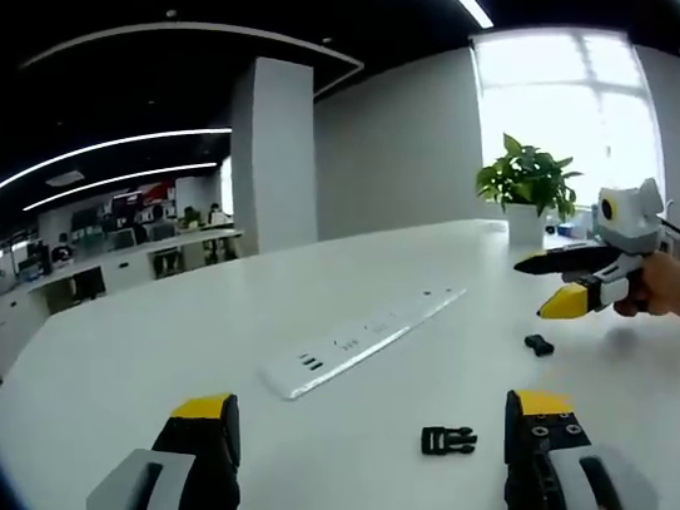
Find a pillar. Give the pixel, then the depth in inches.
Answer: (274, 153), 92 inches
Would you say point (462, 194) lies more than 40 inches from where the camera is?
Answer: Yes.
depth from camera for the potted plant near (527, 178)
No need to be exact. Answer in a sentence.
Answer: I'd estimate 25 inches.
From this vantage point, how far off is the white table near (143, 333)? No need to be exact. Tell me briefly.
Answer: Looks like 11 inches.
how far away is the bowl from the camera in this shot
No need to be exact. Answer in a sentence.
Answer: I don't see the bowl anywhere in the frame.
